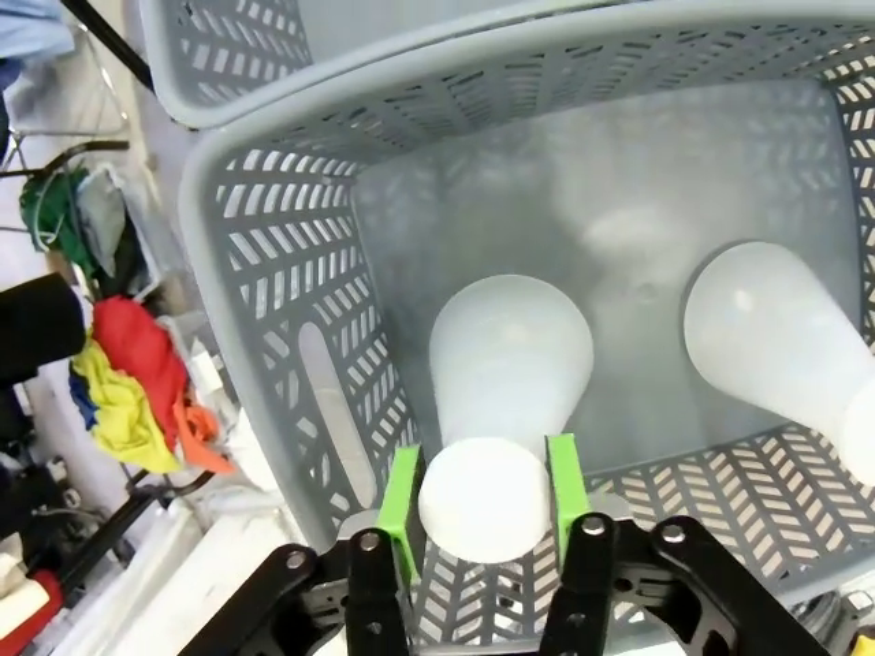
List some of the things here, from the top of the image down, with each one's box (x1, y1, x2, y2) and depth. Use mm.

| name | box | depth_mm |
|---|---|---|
| gray plastic basket | [180, 0, 875, 652] | 225 |
| gray plastic basket | [141, 0, 630, 128] | 147 |
| green cloth | [19, 167, 96, 277] | 1069 |
| red cloth | [93, 297, 187, 451] | 1117 |
| yellow cloth | [72, 335, 180, 473] | 1115 |
| orange cloth | [172, 396, 235, 474] | 1163 |

